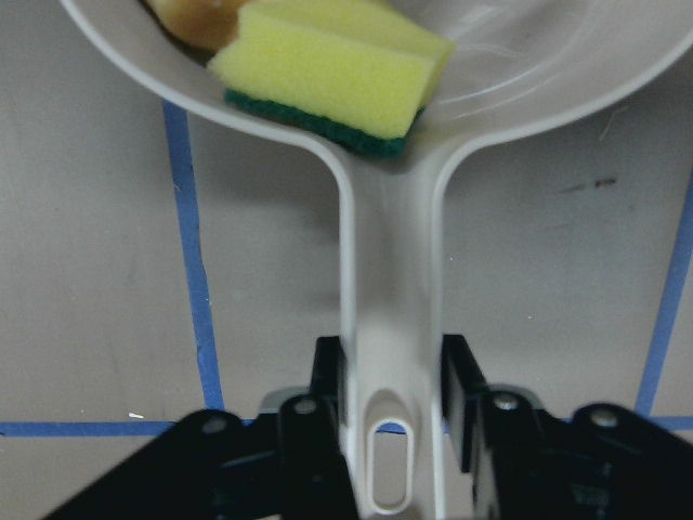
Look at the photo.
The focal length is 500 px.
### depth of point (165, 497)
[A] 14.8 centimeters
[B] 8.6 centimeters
B

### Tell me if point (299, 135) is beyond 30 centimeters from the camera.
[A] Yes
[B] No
B

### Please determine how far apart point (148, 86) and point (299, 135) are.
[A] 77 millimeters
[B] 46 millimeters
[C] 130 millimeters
B

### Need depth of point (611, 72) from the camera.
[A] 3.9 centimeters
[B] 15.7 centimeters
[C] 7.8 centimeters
B

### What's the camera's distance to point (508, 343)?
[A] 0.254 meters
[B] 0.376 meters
A

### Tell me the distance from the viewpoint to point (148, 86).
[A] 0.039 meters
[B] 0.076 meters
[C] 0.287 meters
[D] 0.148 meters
D

